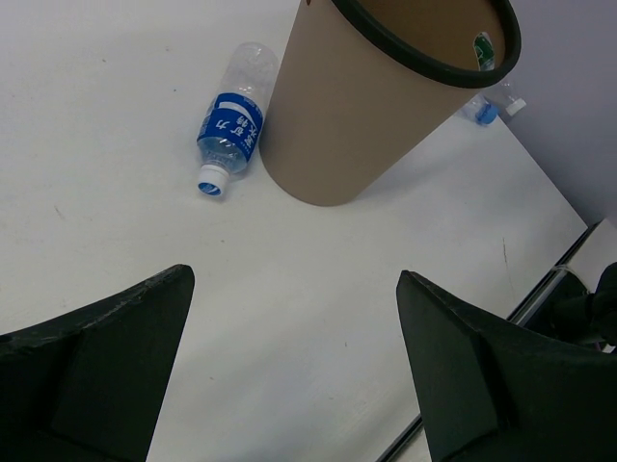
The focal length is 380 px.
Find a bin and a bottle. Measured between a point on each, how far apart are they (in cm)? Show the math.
Bin: at (376, 71), depth: about 28.1 cm
Bottle: at (232, 125), depth: about 41.7 cm
Difference across the image: about 13.4 cm
Depth difference = 41.7 - 28.1 = 13.6 cm
Total distance = sqrt(difference across the image^2 + depth difference^2) = sqrt(13.4^2 + 13.6^2) = 19.1 cm
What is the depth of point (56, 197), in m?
0.370
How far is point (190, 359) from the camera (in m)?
0.356
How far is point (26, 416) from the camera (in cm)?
6.4
